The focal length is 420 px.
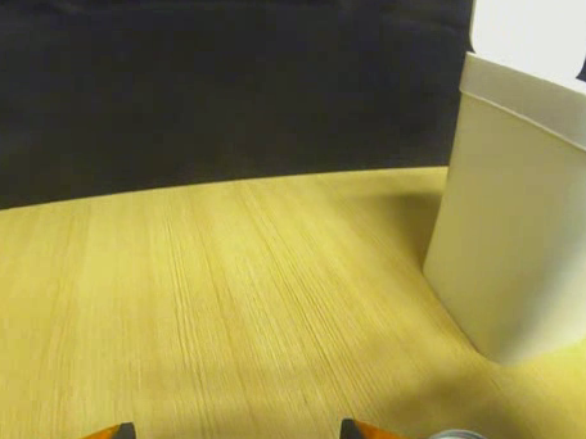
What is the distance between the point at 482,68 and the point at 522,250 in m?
0.181

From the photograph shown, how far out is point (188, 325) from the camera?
1.177 feet

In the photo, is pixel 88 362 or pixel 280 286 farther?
pixel 280 286

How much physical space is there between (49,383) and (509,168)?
439mm

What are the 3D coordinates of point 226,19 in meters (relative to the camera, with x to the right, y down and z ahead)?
(-0.067, -0.268, 0.427)

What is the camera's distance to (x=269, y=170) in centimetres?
58.9

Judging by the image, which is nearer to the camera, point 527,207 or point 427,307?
point 527,207

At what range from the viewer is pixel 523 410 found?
0.296 m

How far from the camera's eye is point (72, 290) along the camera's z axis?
0.375 m

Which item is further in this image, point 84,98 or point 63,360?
point 84,98

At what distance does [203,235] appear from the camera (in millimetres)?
485

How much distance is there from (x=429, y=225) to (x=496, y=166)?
0.782ft

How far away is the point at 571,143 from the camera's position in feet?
0.791

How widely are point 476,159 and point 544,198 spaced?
93 mm

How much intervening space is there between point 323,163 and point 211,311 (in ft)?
1.072

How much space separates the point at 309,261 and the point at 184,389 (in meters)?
0.221

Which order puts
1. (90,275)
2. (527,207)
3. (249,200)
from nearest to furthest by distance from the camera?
(527,207) < (90,275) < (249,200)

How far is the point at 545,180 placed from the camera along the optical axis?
0.273 meters

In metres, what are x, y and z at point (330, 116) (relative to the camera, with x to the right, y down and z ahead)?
(0.056, -0.165, 0.560)

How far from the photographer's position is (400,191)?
2.073 feet

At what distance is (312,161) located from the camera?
60.2 centimetres

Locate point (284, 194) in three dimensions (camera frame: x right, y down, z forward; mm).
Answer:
(-11, -41, 586)

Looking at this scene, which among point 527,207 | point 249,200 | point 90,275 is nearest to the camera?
point 527,207
